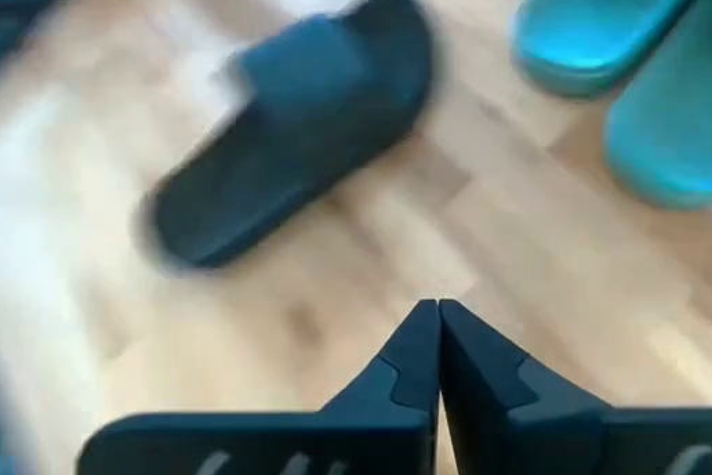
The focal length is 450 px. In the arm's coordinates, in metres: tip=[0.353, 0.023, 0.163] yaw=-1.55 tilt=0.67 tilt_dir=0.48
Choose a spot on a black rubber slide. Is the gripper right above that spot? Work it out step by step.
Black rubber slide: at (340, 73)
Where the gripper would land: (511, 336)
Error right in the picture ≈ -0.090 m
Error up in the picture ≈ 0.159 m
Picture right, in the arm's axes = (cos(yaw), sin(yaw)) = (cos(-1.55), sin(-1.55)) = (0.021, -1.000)
Picture up, in the arm's axes = (-sin(yaw), cos(yaw)) = (1.000, 0.021)
Move = error right × picture right + error up × picture up = -0.090 × (0.021, -1.000) + 0.159 × (1.000, 0.021) = (0.157, 0.093) m
Goal = tip + move = (0.353, 0.023) + (0.157, 0.093) = (0.510, 0.116) m
Length of the move = √(0.157² + 0.093²) = 0.182 m
Lined up (within 0.02 m)? 0.182 ≥ 0.02, so no
